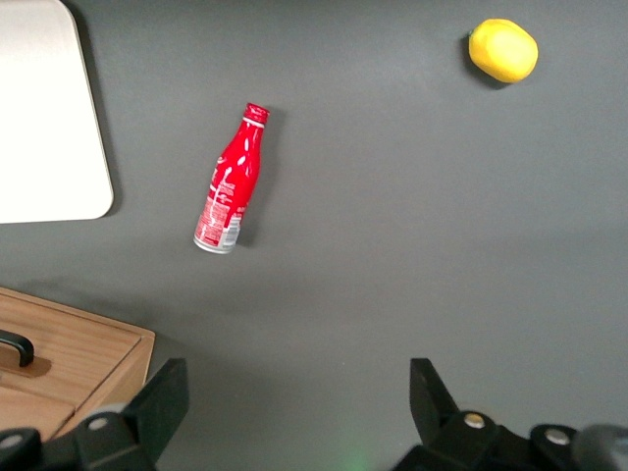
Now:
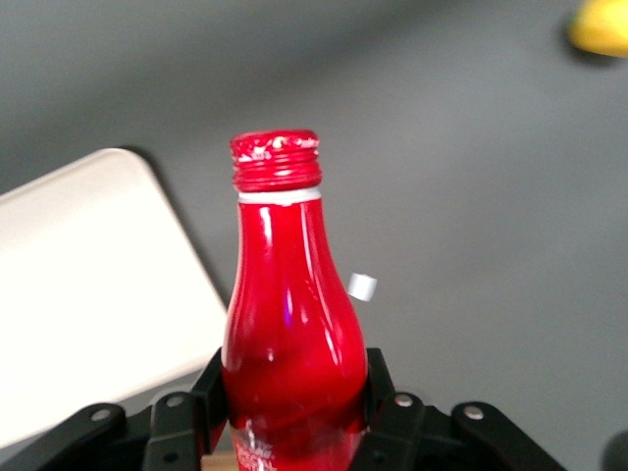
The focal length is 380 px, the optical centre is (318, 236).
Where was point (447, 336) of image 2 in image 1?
[294, 271]
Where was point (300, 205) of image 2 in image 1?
moved
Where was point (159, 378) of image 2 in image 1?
[36, 218]
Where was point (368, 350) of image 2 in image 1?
on the gripper
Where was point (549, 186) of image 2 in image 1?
[415, 172]
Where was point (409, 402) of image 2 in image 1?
on the gripper
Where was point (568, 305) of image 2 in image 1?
[404, 283]
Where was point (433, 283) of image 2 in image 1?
[294, 220]
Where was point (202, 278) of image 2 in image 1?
[99, 142]
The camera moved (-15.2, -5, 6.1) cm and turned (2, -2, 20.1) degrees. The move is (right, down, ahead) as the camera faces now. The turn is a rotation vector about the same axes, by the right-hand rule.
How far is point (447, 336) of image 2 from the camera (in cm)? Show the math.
In image 1: (294, 271)
Lens distortion: small
With the camera's turn undone = (294, 271) rotated by (-2, 2, -20.1) degrees = (323, 288)
Disparity in x = 323 - 447 = -124 px
Pixels from centre = 323 - 318 = 5 px
Depth = (focal length * move right - pixels from centre * move ahead) / disparity = (380 * (-15.2) - 5 * 6.1) / (-124) = (-5776 - 30.5) / (-124) = -5806.5 / (-124) = 46.8 cm
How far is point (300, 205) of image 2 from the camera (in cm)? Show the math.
In image 1: it moved, so can't triangulate
Depth by eye ~ 11.6 cm
